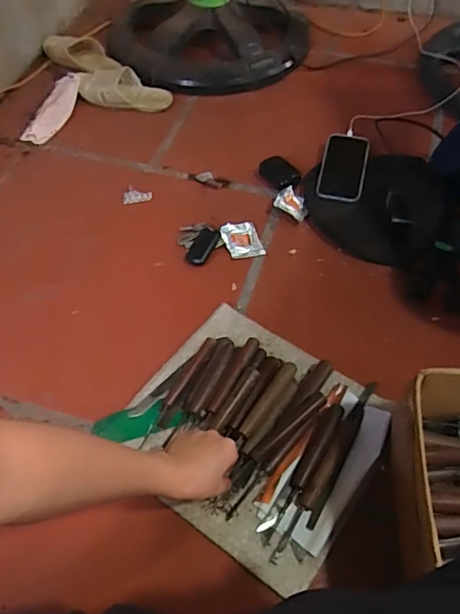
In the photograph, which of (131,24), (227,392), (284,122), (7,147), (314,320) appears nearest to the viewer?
(227,392)

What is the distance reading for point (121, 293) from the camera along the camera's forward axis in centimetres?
77.5

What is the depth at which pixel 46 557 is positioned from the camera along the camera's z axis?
21.67 inches

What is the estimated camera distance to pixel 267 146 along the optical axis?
1080mm

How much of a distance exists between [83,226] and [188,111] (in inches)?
14.28

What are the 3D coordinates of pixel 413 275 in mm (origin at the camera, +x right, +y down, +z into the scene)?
(289, -50, 792)

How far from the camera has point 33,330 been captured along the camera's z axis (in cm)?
73.9

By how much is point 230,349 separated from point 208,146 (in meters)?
0.528

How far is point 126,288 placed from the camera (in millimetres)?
779

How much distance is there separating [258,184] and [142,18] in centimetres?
58.0

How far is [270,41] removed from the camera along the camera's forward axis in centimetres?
116.5

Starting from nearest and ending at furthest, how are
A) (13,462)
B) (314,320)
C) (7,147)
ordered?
(13,462) → (314,320) → (7,147)

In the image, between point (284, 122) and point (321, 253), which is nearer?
point (321, 253)

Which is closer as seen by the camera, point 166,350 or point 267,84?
point 166,350

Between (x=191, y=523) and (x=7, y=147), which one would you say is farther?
(x=7, y=147)

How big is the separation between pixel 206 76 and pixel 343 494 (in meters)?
0.898

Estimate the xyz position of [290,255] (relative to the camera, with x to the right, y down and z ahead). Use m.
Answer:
(0.098, -0.083, 0.824)

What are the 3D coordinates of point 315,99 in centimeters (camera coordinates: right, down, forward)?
(18.7, -45.3, 112.0)

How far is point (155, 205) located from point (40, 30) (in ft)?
1.872

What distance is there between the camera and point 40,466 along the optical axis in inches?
13.46

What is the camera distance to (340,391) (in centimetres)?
66.6

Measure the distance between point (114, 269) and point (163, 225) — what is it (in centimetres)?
11.9

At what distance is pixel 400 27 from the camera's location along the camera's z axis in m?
1.273
